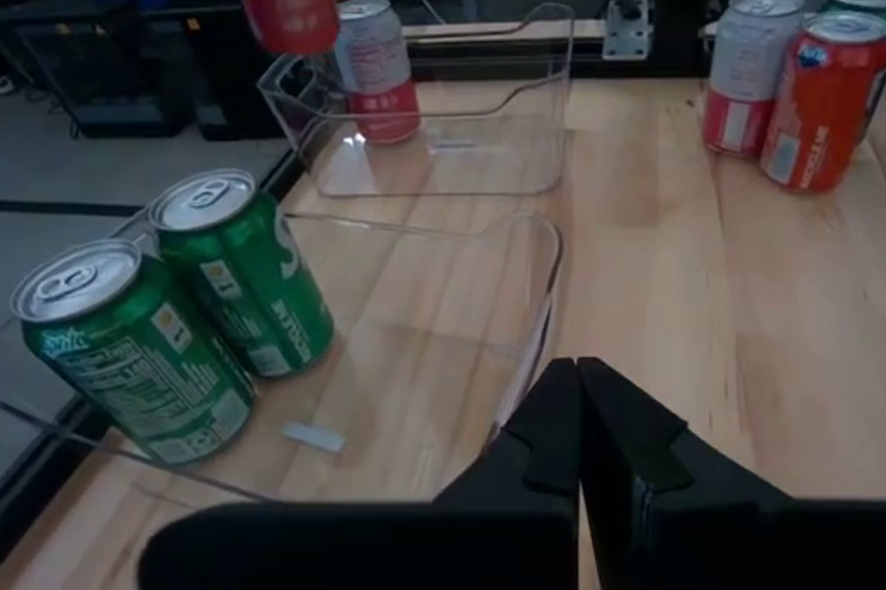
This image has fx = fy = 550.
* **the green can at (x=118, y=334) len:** 12.6 centimetres
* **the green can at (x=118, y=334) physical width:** 6.4 centimetres
